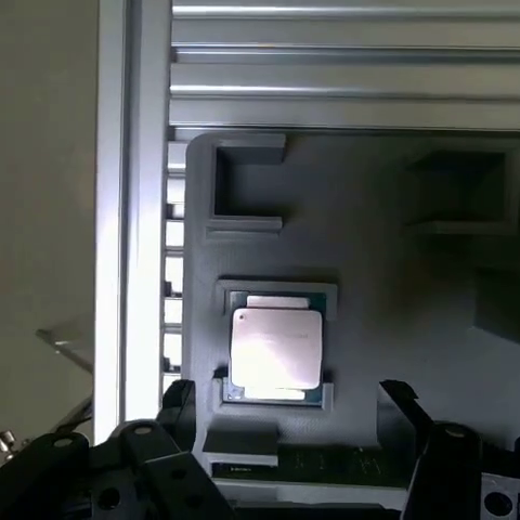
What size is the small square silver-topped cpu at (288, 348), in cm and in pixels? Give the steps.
Physical size ~ 4.1 cm
Edges: (231, 347), (321, 350)
Apparent size = sqrt((321 - 231)**2 + (350 - 347)**2) = 90 px
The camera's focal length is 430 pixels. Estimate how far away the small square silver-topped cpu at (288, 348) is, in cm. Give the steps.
Distance from the camera = focal length * physical size / apparent size = 430 * 4.1 / 90 = 19.6 cm
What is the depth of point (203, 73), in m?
0.213
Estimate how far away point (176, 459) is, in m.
0.084
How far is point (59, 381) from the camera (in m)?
1.104
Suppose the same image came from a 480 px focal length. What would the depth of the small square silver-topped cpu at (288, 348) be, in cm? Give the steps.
Distance from the camera = focal length * physical size / apparent size = 480 * 4.1 / 90 = 21.9 cm
